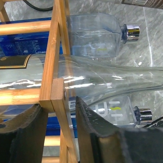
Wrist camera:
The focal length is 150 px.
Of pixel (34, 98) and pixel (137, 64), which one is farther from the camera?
That would be pixel (137, 64).
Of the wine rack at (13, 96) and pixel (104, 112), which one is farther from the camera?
That would be pixel (104, 112).
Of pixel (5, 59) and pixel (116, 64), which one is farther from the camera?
That would be pixel (116, 64).
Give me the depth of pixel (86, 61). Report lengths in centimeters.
Roughly 19.0cm from the viewpoint.
